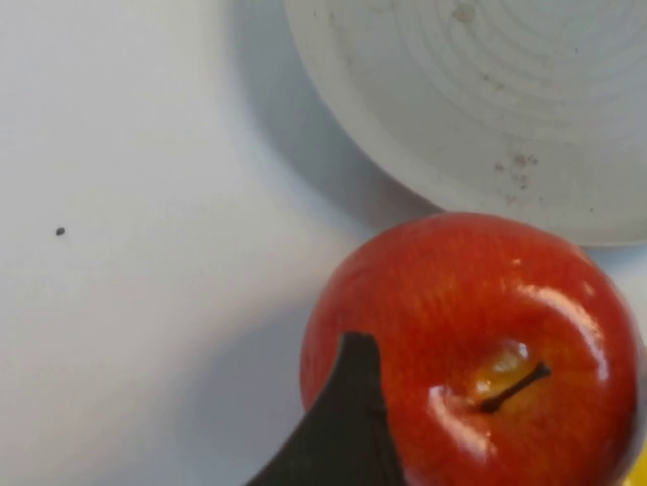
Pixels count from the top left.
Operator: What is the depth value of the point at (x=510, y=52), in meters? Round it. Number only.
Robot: 0.20
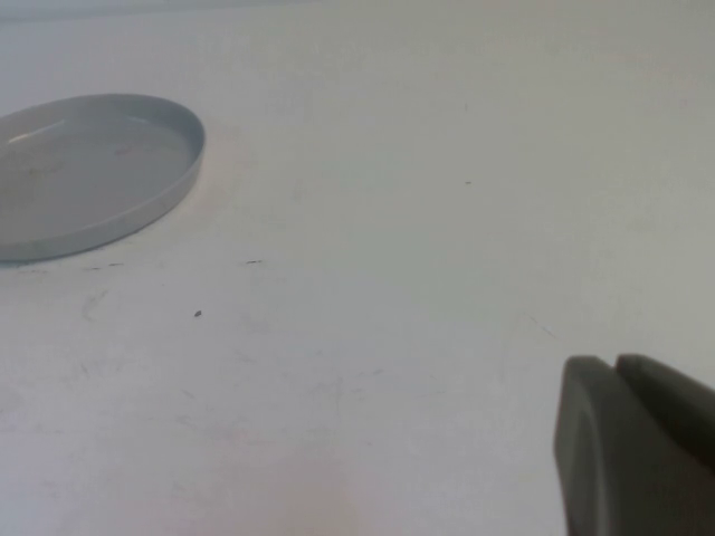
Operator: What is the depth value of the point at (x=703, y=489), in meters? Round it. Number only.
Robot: 0.07
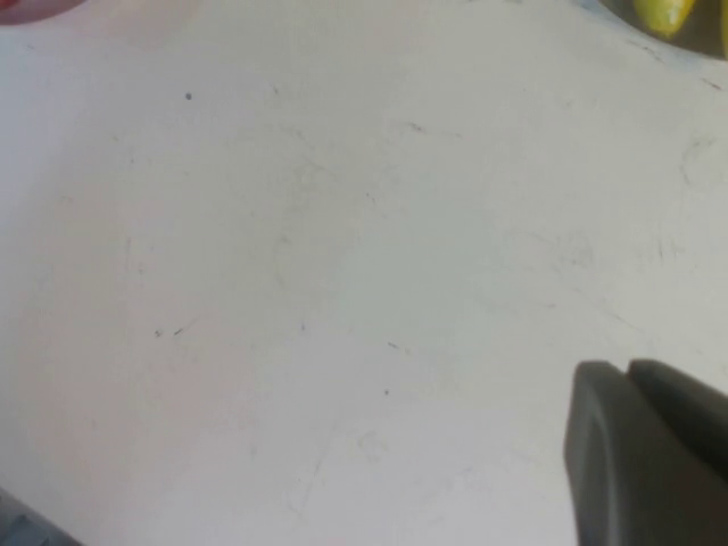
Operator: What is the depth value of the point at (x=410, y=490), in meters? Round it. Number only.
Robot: 0.35
